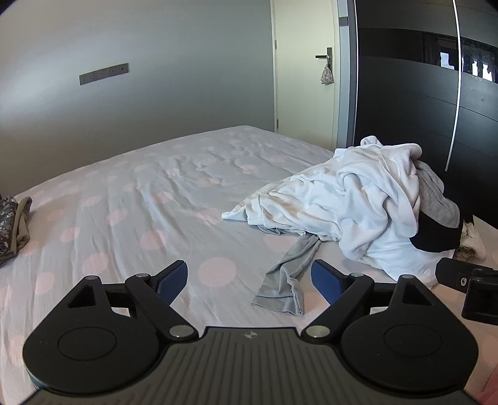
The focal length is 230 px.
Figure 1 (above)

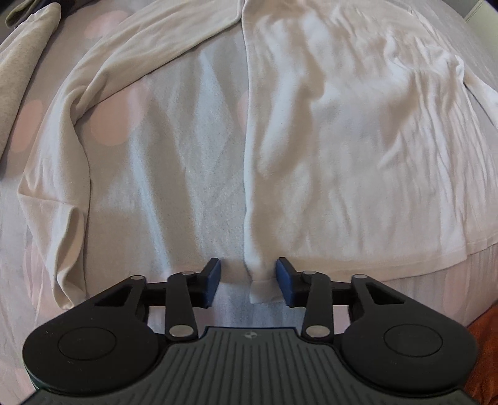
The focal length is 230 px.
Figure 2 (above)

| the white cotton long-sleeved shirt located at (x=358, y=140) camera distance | 0.17 meters |
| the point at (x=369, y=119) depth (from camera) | 0.17 meters |
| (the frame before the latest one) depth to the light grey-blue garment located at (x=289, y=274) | 0.36 meters |
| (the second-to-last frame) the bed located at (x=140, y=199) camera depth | 0.64 meters |
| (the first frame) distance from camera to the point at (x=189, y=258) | 0.44 meters |
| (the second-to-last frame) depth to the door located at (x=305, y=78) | 2.00 meters |
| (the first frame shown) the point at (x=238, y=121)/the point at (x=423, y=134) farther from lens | the point at (x=238, y=121) |
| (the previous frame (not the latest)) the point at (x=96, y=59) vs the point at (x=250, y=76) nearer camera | the point at (x=96, y=59) |
